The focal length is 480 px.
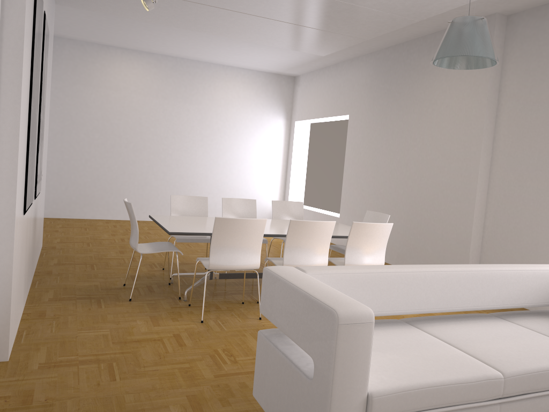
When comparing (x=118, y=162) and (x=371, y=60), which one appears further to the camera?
(x=118, y=162)

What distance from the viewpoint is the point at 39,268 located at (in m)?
5.44

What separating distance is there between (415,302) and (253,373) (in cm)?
120

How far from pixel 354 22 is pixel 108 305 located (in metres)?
4.51

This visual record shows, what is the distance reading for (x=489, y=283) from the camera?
3029 mm

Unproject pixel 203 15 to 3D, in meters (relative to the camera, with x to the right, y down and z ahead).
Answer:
(-0.95, -2.43, 6.39)

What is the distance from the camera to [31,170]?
3807mm

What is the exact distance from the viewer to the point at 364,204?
325 inches

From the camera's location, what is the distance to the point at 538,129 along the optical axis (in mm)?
5454

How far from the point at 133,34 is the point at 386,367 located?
25.8 ft

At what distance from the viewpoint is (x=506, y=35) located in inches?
233

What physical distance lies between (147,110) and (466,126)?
21.0 ft

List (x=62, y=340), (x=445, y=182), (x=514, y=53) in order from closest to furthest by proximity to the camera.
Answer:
(x=62, y=340)
(x=514, y=53)
(x=445, y=182)

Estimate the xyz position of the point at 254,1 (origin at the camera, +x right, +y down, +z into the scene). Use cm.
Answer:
(-24, -232, 567)

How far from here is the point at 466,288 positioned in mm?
2946

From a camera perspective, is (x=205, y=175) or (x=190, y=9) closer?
(x=190, y=9)

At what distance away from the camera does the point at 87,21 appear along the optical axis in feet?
25.7

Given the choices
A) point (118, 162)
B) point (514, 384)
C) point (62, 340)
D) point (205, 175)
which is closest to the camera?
point (514, 384)

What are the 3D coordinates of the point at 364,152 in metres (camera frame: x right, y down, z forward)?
(1.58, -0.76, 8.34)

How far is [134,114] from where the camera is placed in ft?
32.2

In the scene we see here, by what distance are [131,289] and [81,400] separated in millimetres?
2277

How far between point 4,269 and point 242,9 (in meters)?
4.33

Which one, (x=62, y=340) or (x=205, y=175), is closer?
(x=62, y=340)
